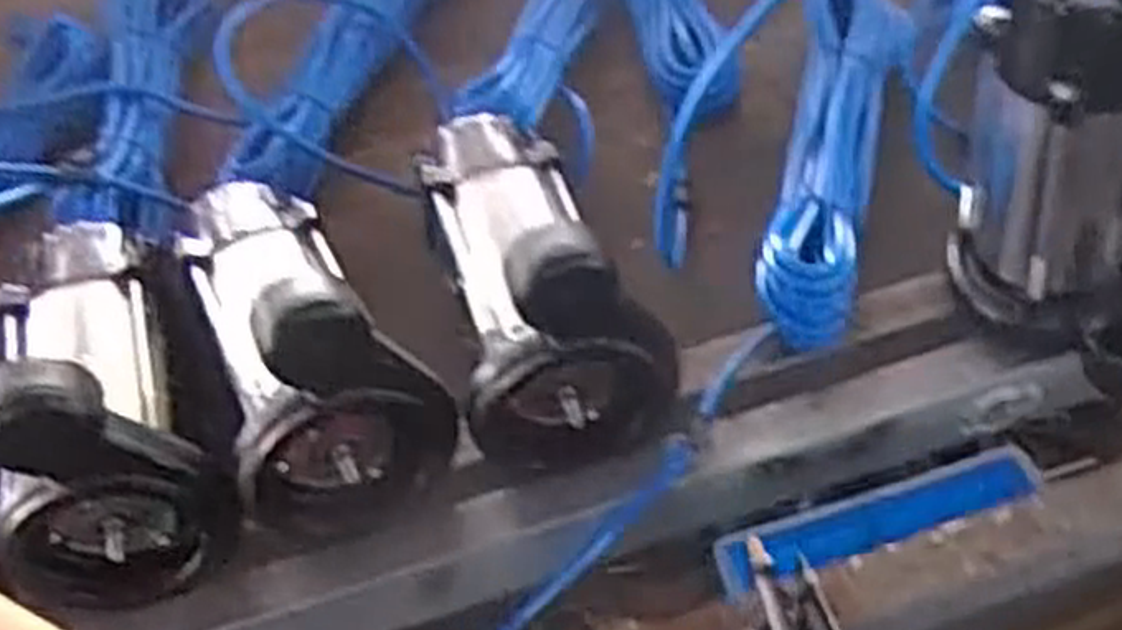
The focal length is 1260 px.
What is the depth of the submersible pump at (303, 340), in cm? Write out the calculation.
Edge pixels: (258, 182), (346, 537)
Real span ≈ 21.3 cm
Span in the image = √((346 - 258)² + (537 - 182)²) = 366 px
Depth = focal length · real span / span in the image = 1260 · 21.3 / 366 = 73.3 cm
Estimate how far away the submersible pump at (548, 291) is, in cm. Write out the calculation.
Edge pixels: (498, 114), (565, 468)
Real span ≈ 21.8 cm
Span in the image = √((565 - 498)² + (468 - 114)²) = 360 px
Depth = focal length · real span / span in the image = 1260 · 21.8 / 360 = 76.3 cm
